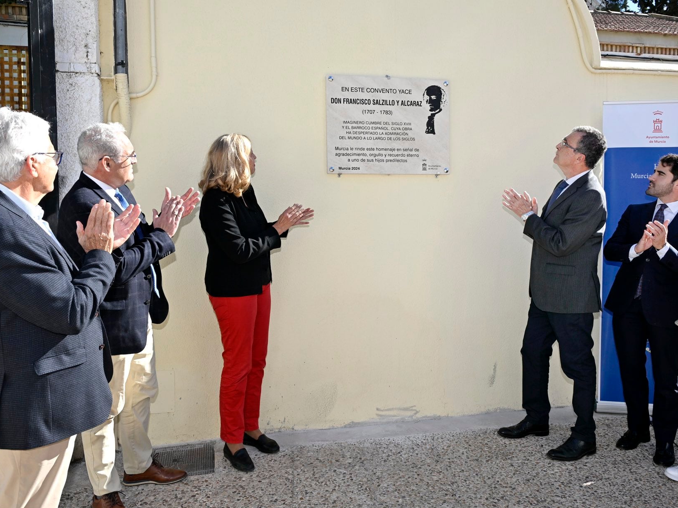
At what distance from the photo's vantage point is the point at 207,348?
380 centimetres

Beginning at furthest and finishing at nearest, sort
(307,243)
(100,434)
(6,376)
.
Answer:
(307,243)
(100,434)
(6,376)

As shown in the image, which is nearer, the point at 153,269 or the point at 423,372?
the point at 153,269

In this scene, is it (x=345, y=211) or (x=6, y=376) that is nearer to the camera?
(x=6, y=376)

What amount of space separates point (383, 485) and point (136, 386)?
1.42 metres

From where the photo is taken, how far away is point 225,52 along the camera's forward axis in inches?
143

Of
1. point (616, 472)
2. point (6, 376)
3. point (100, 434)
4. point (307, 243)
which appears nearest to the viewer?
point (6, 376)

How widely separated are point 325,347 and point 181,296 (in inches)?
39.5

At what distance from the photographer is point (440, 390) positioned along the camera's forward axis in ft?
13.6

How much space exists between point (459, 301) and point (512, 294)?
419 millimetres

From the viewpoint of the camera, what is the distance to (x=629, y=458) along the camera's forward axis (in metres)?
3.44

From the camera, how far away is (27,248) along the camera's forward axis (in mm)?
1888

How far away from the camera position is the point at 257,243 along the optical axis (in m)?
3.21

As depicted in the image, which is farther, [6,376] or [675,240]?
[675,240]

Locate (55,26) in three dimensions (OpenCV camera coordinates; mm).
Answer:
(-1623, -1309, 3391)

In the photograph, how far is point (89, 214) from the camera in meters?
2.45

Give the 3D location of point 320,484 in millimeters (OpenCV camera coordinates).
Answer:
(-98, 1266, 3190)

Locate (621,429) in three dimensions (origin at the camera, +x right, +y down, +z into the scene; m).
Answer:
(1.93, 1.20, 3.87)

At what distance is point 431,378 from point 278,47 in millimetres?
2484

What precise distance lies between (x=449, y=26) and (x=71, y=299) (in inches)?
122

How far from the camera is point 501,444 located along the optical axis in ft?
12.0

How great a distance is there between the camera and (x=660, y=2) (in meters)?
20.6

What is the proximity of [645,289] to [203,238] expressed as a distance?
8.99 ft
